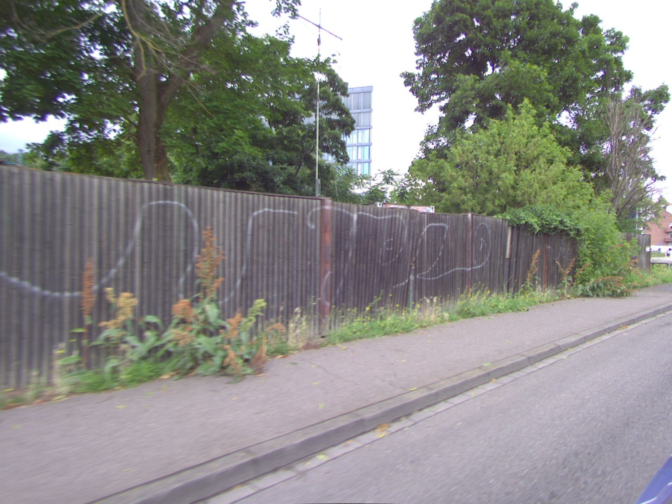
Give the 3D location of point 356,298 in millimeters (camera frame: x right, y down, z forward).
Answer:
(335, 720, 6726)

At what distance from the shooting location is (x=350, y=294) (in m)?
6.63

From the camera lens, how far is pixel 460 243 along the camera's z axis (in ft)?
28.1

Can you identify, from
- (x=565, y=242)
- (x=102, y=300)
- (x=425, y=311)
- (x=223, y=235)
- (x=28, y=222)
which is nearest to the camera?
(x=28, y=222)

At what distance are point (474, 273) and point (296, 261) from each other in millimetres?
4750

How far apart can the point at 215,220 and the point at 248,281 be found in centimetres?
87

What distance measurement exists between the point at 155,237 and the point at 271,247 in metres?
1.52

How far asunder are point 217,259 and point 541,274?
31.4ft

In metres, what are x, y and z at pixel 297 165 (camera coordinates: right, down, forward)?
(-2.55, -5.57, 27.94)

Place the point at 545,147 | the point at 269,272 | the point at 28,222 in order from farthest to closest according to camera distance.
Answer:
1. the point at 545,147
2. the point at 269,272
3. the point at 28,222

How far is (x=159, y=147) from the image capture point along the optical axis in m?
13.5

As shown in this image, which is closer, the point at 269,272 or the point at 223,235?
the point at 223,235

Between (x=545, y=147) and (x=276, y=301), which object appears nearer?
(x=276, y=301)

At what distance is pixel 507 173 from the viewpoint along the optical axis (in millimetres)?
13912

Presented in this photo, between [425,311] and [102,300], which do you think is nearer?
[102,300]

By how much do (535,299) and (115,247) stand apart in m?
9.13

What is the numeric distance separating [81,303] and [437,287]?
236 inches

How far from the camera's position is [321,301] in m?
6.29

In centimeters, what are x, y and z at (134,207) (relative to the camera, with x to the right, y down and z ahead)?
(-221, -47, 465)

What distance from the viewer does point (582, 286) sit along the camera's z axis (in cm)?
1168

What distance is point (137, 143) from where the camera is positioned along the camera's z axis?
13516 millimetres

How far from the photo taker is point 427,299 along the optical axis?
7914 millimetres

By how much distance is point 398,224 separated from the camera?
715 centimetres
